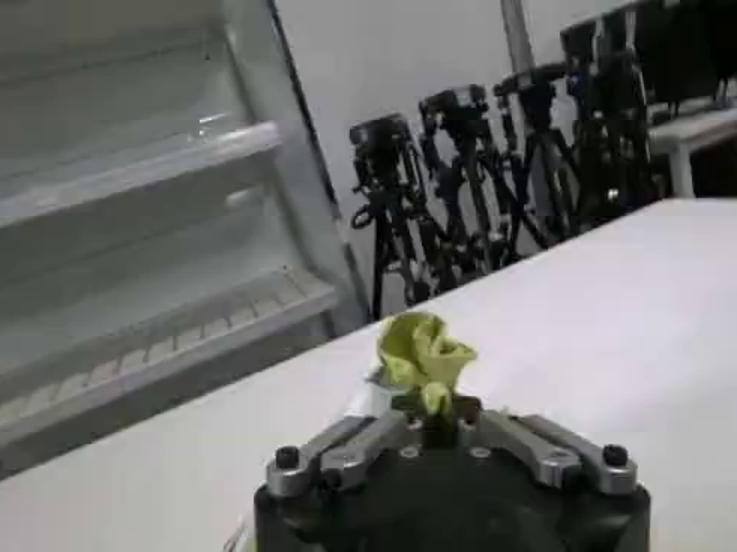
Prompt: How far from the camera would you say the spot at <653, 509> is?
Response: about 25 cm

Prompt: Find the distance between the spot at <137, 149> and the camera.
Response: about 130 cm

Prompt: Estimate how far from the lens the spot at <201, 317> is.
Response: about 123 cm

Prompt: Quick one: depth of the spot at <427, 68>?
Response: about 171 cm

Prompt: Looking at this photo, what's the depth of the spot at <27, 251>?
Response: about 123 cm

Prompt: How far off is the spot at <285, 26> from whoever took this picture?
Response: about 151 cm

